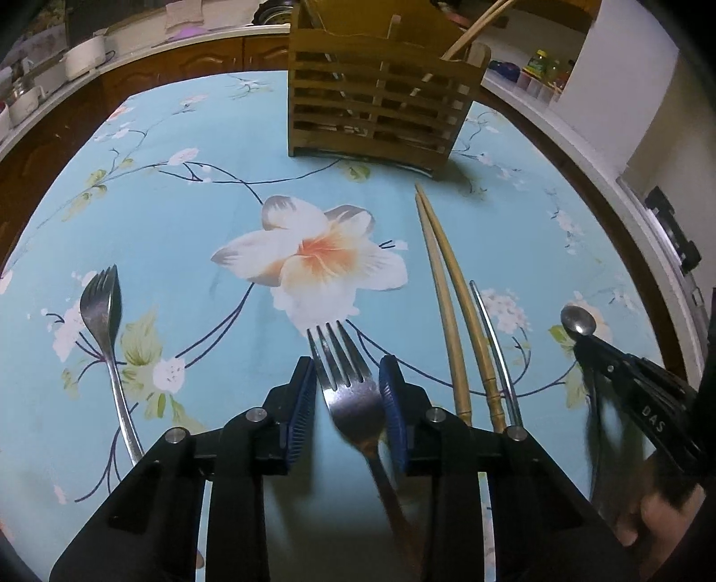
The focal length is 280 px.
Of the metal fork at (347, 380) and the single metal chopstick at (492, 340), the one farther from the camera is the single metal chopstick.
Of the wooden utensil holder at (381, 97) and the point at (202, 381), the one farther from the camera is the wooden utensil holder at (381, 97).
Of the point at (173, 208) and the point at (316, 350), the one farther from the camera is the point at (173, 208).
